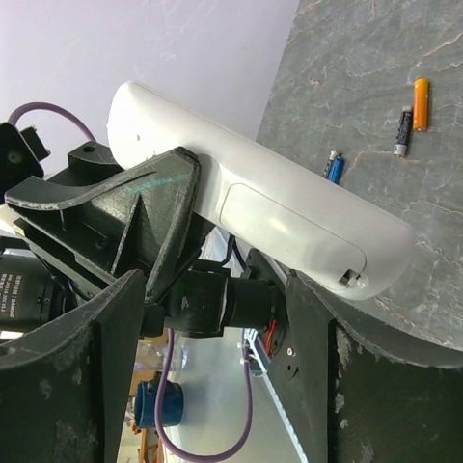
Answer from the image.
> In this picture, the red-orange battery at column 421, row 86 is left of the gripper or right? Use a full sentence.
For alignment with the red-orange battery at column 421, row 86, the direction of travel is right.
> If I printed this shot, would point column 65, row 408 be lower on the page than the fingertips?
Yes.
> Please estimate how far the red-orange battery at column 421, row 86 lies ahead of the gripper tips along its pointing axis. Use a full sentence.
The red-orange battery at column 421, row 86 lies ahead of the gripper tips, along the gripper axis, by 204 millimeters.
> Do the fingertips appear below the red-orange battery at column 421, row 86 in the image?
Yes.
